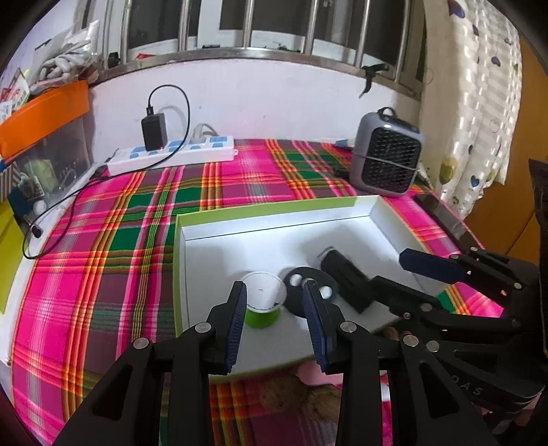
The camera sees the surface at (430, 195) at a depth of thirty-five centimetres.
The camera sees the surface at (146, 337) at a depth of thirteen centimetres.
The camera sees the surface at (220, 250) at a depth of twenty-one centimetres.
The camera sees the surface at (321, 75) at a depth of thirty-eight centimetres.
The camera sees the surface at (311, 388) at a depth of ten centimetres.
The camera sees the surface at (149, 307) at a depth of fifteen centimetres.
